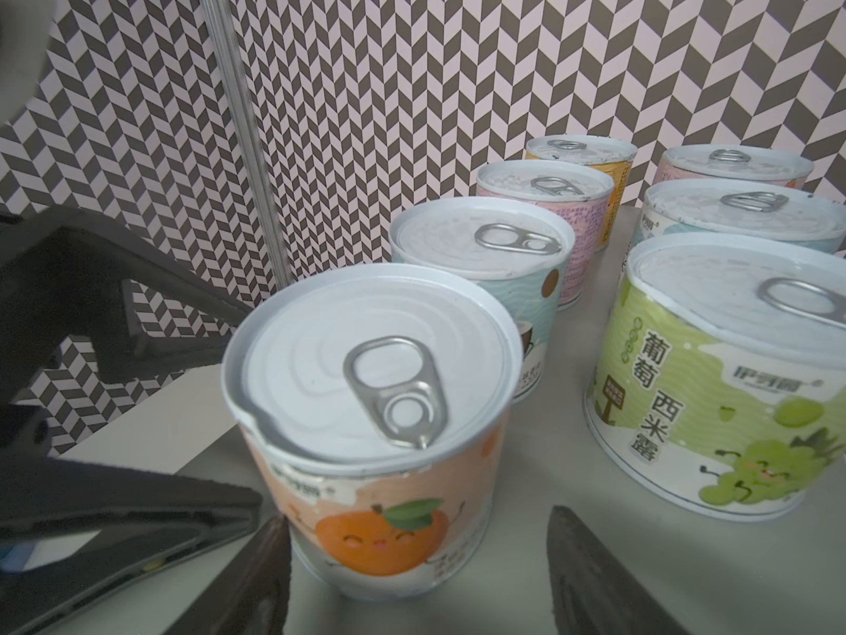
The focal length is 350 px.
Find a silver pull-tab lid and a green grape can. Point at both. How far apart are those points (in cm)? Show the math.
Silver pull-tab lid: at (415, 393), depth ≈ 7.8 cm
Green grape can: at (732, 393), depth ≈ 9.7 cm
Difference across the image ≈ 8.8 cm
Depth difference = 9.7 - 7.8 = 1.9 cm
Distance = √(difference across the image² + depth difference²) = √(8.8² + 1.9²) = 9.0 cm
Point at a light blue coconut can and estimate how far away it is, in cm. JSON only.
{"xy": [503, 243], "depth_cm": 14.0}
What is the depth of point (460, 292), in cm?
11.1
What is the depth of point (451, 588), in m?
0.103
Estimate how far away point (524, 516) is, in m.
0.118
